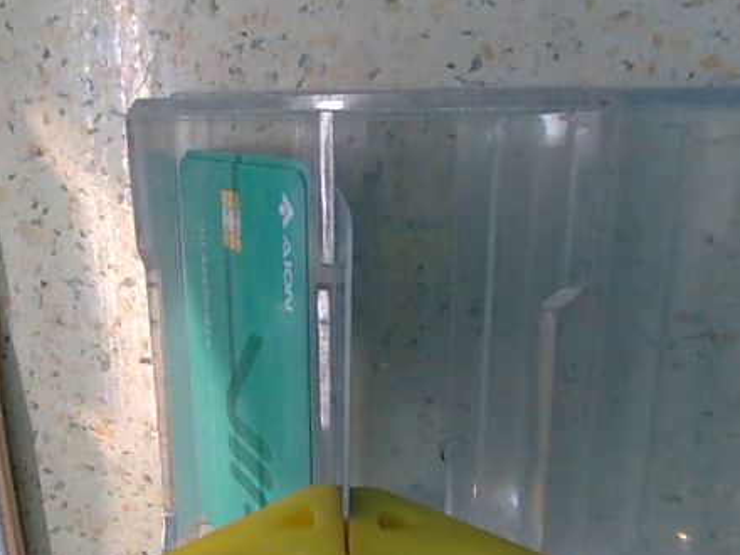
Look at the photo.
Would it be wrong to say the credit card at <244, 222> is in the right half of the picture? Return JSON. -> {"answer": "yes"}
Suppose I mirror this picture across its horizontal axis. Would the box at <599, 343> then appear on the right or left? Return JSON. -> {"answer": "right"}
